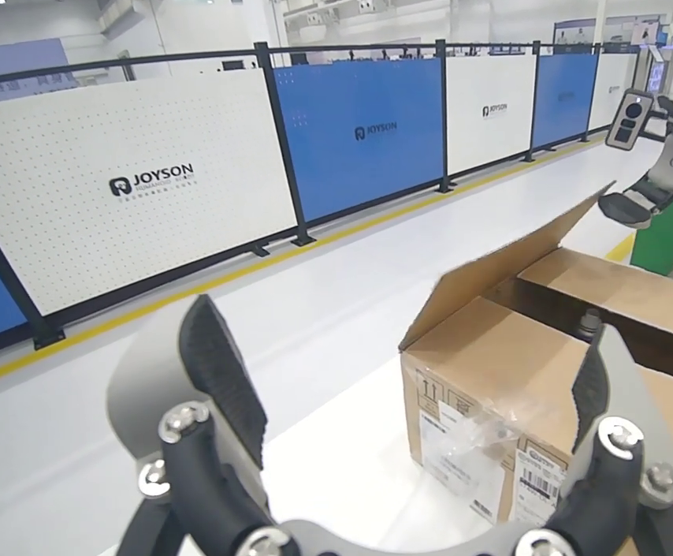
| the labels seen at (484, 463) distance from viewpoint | 0.30 m |
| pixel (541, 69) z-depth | 3.56 m |
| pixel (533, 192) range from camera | 3.03 m |
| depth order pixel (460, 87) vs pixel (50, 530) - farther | Pixel (460, 87) |
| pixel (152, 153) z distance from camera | 2.12 m |
